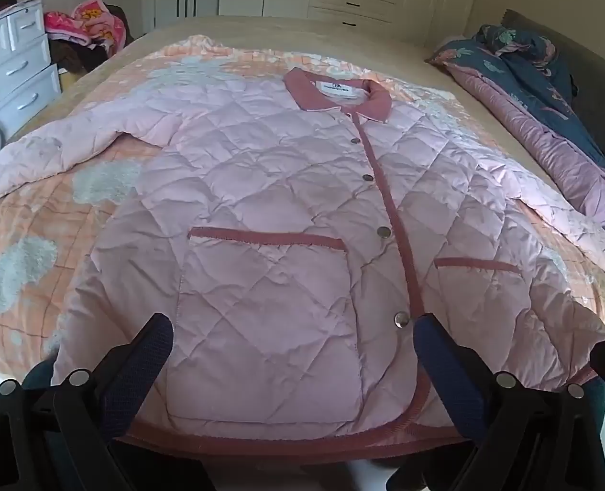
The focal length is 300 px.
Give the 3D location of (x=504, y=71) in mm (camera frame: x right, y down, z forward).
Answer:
(898, -751, 894)

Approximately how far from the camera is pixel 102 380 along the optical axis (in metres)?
0.060

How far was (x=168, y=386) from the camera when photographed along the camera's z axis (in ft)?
0.590

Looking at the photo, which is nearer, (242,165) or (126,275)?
(126,275)

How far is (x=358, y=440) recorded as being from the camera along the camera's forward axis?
192mm

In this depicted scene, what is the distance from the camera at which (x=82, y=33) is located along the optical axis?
3.192 ft

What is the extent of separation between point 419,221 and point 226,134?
27.8cm

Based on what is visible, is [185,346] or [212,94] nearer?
[185,346]

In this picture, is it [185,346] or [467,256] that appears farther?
[467,256]

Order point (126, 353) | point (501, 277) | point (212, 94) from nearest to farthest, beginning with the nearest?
point (126, 353)
point (501, 277)
point (212, 94)

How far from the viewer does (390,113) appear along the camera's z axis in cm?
52.7

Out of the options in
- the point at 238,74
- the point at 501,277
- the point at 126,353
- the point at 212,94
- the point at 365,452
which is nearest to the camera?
the point at 126,353

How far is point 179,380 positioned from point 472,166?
1.696 feet

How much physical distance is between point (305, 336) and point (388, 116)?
0.466 meters

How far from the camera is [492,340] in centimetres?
23.5

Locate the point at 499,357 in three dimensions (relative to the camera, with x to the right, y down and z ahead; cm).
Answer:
(19.3, 11.1, 22.5)

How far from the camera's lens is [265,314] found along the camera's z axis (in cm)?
22.4

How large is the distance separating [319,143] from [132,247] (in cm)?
29.5

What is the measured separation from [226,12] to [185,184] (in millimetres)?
2678

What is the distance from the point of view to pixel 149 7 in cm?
211.6

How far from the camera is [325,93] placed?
0.552 m

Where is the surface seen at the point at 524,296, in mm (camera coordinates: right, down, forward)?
(270, 63, 278)

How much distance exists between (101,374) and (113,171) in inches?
14.22
